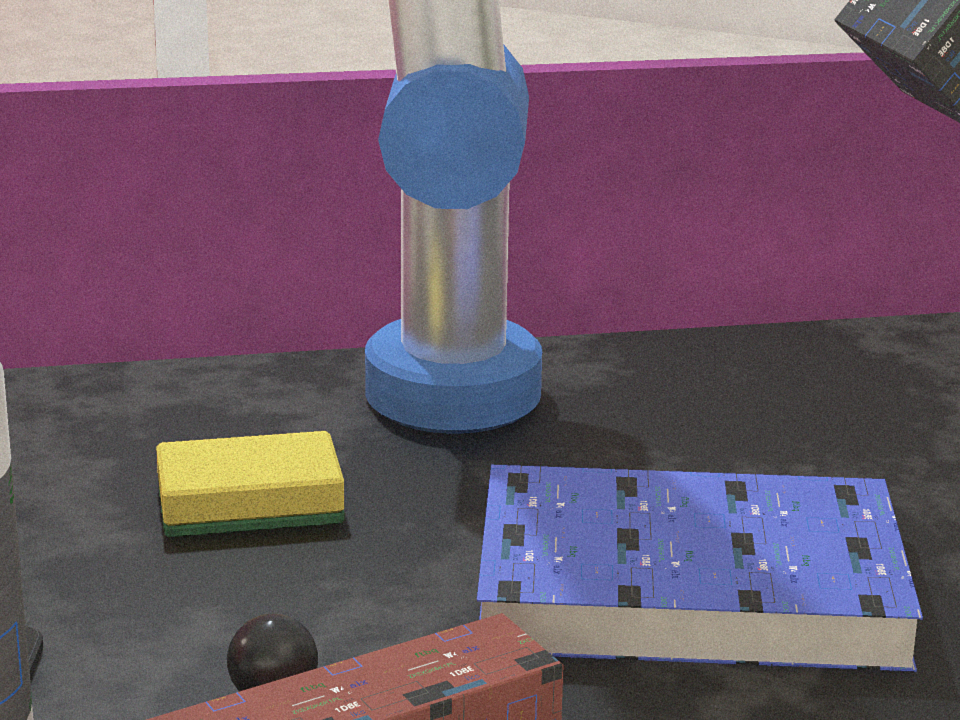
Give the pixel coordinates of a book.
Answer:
(699, 567)

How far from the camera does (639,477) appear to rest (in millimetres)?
1057

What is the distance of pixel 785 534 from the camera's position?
1004mm

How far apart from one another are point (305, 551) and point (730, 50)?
11.350 feet

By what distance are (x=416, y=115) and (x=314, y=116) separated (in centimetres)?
30.4

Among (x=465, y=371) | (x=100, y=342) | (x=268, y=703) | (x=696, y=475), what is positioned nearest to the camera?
(x=268, y=703)

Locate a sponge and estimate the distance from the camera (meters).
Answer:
(249,483), 1.051 meters

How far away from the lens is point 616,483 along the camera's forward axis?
1.051m

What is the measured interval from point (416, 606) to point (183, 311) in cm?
49.3

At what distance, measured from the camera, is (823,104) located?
4.769 ft

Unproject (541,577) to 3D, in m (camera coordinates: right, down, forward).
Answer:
(0.028, 0.101, 0.963)

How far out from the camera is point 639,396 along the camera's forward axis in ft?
3.986

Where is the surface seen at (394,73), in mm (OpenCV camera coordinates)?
(-57, -193, 1399)

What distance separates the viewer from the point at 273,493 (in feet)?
3.451

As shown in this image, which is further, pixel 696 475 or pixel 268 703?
pixel 696 475

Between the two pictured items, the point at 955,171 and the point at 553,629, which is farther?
the point at 955,171

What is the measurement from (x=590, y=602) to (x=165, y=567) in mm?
220

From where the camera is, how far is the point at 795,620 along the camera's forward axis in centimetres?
94.1

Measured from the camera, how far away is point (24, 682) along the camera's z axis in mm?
824
